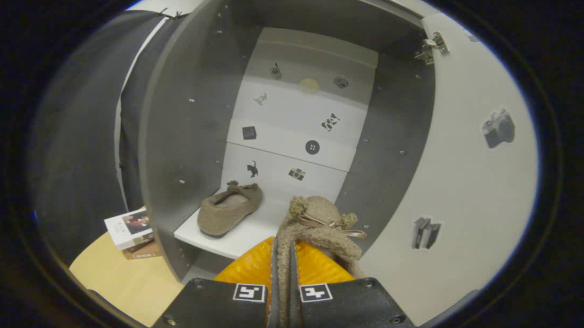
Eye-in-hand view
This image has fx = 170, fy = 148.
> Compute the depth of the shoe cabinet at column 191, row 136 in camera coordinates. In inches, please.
10.8 in.
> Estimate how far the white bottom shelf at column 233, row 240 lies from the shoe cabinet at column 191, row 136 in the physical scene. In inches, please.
9.7 in.
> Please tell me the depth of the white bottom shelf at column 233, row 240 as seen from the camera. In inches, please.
12.1 in.
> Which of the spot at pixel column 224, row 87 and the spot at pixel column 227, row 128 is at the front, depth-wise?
The spot at pixel column 224, row 87.
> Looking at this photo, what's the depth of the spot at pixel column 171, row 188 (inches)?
9.6 in.
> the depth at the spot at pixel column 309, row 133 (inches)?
18.2 in.
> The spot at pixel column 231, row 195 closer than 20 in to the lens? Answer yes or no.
Yes.
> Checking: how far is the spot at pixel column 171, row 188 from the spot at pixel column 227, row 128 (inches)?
9.9 in.
